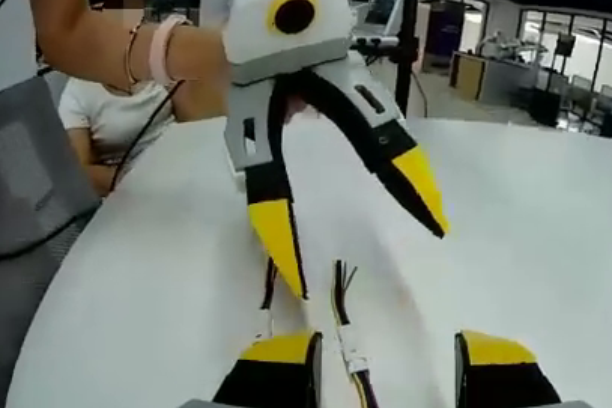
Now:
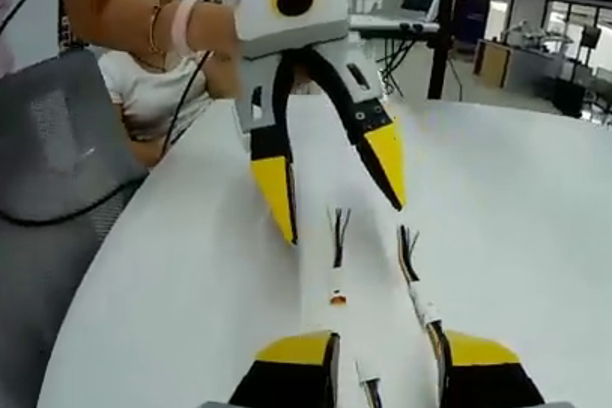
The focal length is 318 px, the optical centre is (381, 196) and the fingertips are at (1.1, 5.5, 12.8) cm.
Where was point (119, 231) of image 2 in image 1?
[78, 255]
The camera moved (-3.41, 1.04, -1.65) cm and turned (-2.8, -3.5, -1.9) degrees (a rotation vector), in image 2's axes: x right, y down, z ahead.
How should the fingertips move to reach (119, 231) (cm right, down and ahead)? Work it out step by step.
Same point in image 1: (78, 255)
Lens distortion: too large to triangulate
Depth by eye ~ 20.7 cm
Right of the camera ~ -23.0 cm
Down from the camera ~ 3.1 cm
From the fingertips = (right, down, depth) - fingertips = (-23.0, 3.1, 20.7) - (1.1, 5.5, 12.8) = (-24.1, -2.4, 7.9) cm
Would closing now pinch that exact spot? no
